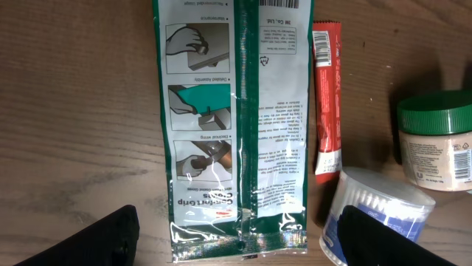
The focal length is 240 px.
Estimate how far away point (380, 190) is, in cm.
20.5
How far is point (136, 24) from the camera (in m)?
0.195
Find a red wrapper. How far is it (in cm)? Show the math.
Pixel: (327, 29)
Edge pixels: (327, 22), (327, 181)
Size in the image = 181 - 22 = 159 px
Real size ≈ 15.6 cm
Depth = focal length × real size / size in the image = 240 × 15.6 / 159 = 23.5 cm
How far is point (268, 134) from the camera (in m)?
0.218
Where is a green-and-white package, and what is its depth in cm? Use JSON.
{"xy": [234, 43], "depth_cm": 19.4}
